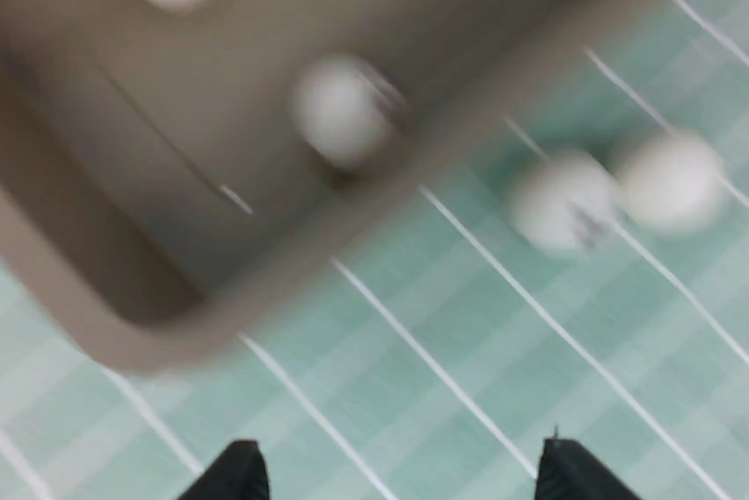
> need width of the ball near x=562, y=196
Roughly 4.0 centimetres.
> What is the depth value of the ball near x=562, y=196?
Roughly 30.3 centimetres.
